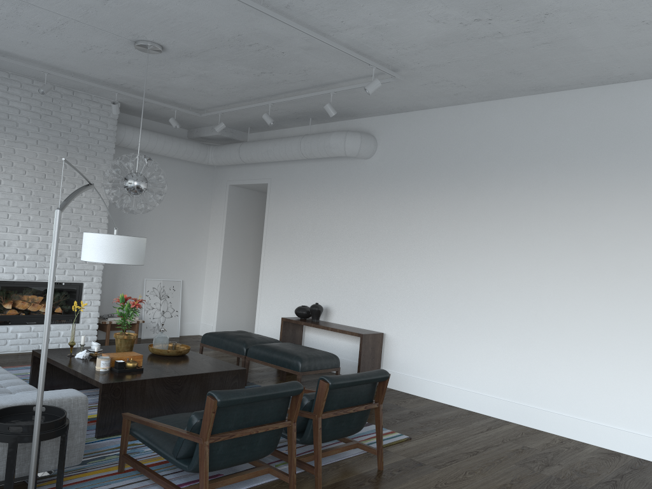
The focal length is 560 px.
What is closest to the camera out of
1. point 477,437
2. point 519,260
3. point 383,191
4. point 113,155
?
point 477,437

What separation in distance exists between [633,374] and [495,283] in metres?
1.48

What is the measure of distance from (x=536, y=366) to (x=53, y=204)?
226 inches

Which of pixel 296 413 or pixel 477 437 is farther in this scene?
pixel 477 437

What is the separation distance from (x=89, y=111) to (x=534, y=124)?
5.27 metres

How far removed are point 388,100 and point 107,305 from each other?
4.84 m

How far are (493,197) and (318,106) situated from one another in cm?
235

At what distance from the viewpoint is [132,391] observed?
4.19 m

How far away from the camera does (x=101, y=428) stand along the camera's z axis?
4.03 metres

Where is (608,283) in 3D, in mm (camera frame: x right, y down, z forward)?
(2497, 341, 4994)

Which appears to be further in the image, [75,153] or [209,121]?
[209,121]

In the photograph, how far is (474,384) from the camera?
5.80 meters

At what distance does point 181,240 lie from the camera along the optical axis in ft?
29.0

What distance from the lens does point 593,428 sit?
497 cm

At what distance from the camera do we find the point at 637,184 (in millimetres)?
4893

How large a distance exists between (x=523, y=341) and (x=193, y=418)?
3591mm

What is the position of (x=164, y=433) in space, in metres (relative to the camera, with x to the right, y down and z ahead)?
(-0.97, 1.14, 3.39)

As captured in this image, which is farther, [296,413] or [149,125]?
[149,125]

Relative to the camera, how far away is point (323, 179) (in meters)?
7.50

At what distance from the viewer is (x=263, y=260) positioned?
823 cm

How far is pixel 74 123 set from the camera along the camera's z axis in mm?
6964

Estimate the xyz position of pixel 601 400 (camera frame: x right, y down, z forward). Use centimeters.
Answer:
(242, 137, 496)

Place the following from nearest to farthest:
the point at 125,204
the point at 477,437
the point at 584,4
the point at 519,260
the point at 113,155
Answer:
the point at 584,4, the point at 477,437, the point at 125,204, the point at 519,260, the point at 113,155
